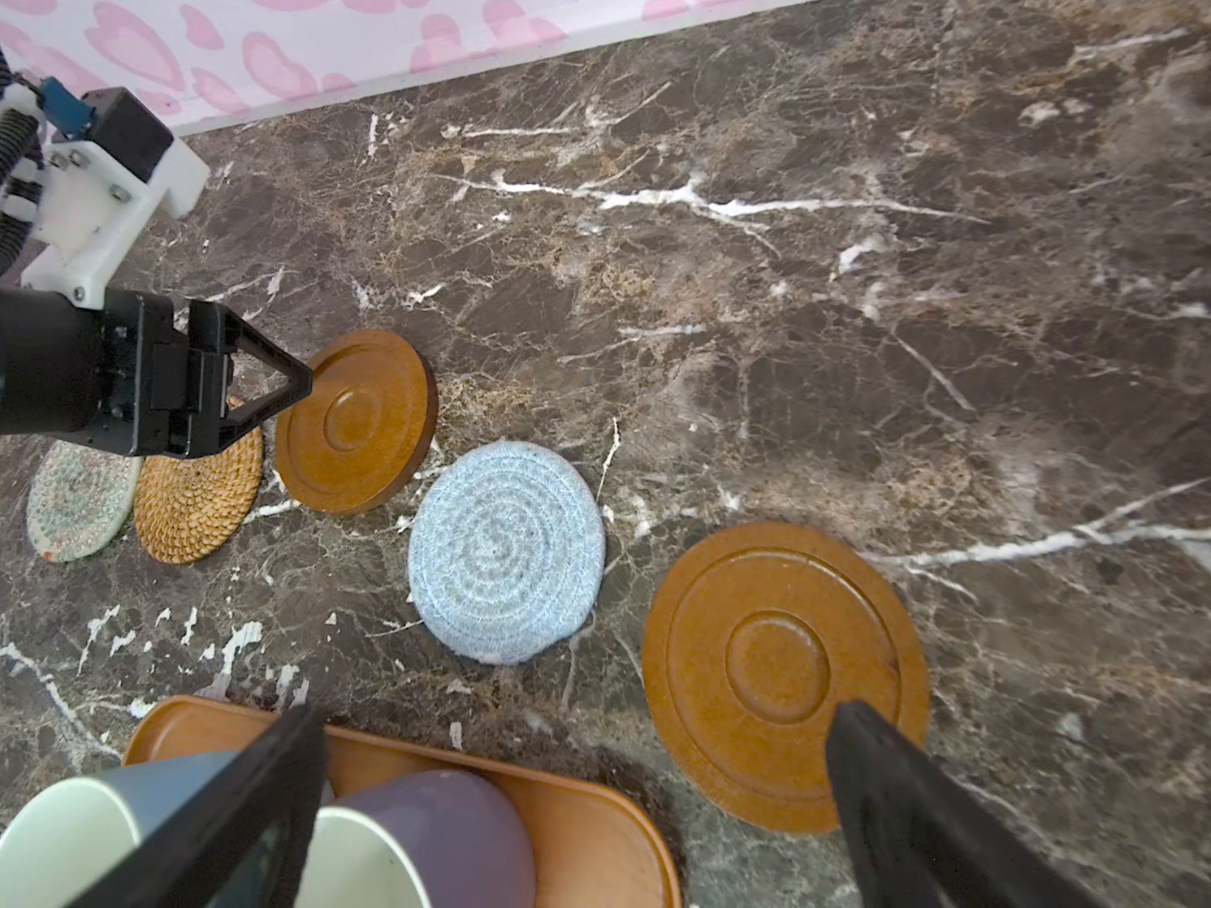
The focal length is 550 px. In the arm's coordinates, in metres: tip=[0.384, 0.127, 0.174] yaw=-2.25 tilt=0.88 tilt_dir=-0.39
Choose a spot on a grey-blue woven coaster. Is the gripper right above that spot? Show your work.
Grey-blue woven coaster: at (504, 551)
Spot straight below the gripper: (686, 678)
Gap right in the image: about -0.088 m
Gap up in the image: about 0.055 m
Image right, in the arm's axes = (cos(yaw), sin(yaw)) = (cos(-2.25), sin(-2.25)) = (-0.628, -0.778)
Image up, in the arm's axes = (-sin(yaw), cos(yaw)) = (0.778, -0.628)
Move = gap right * image right + gap up * image up = -0.088 * (-0.628, -0.778) + 0.055 * (0.778, -0.628) = (0.098, 0.034) m
Goal = tip + move = (0.384, 0.127) + (0.098, 0.034) = (0.482, 0.161) m
Distance to move = sqrt(0.098^2 + 0.034^2) = 0.104 m
Lined up (within 0.02 m)? 0.104 >= 0.02, so no
